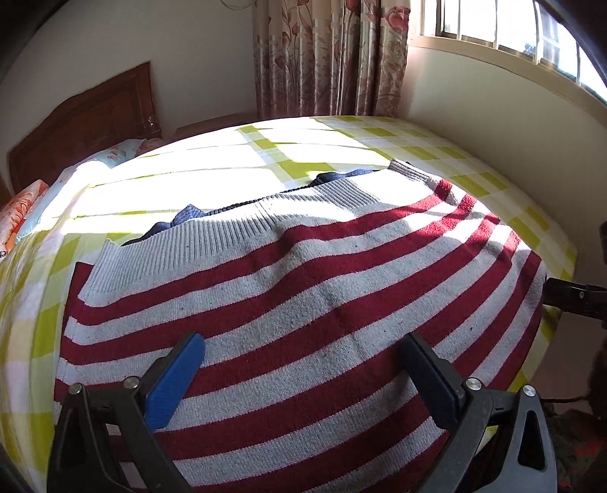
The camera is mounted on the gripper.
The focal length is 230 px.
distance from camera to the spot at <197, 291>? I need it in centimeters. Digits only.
12.6
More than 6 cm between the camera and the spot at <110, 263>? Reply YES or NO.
YES
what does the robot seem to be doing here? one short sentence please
it seems to be handling or folding a piece of clothing on a bed.
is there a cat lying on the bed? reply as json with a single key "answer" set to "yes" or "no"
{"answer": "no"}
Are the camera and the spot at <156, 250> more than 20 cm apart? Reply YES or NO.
NO
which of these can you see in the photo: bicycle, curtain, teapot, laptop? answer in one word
curtain
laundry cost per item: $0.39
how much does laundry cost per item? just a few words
$0.39 per item
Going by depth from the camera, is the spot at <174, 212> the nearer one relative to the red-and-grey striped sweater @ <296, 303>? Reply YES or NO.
NO
